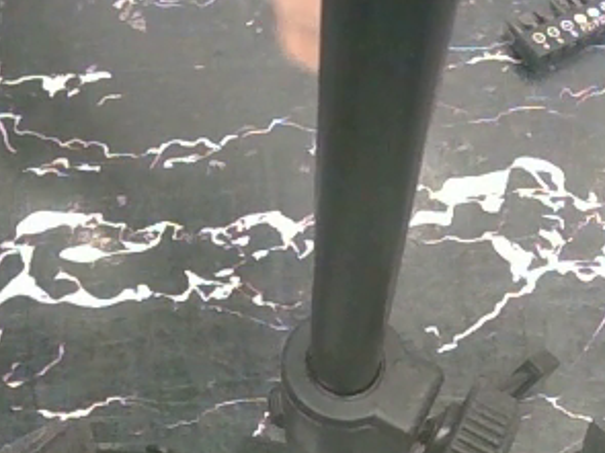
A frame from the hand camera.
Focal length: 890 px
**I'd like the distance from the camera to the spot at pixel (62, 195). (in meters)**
That's 0.337 meters.

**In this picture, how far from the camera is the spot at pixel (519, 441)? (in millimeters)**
It's about 286 millimeters away.

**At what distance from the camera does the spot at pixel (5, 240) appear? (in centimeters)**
Depth: 32.7 centimeters.

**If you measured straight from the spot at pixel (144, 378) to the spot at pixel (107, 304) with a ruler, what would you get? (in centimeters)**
I get 3.1 centimeters.

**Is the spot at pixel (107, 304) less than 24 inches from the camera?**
Yes.

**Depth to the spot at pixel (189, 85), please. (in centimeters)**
About 36.3 centimeters from the camera.

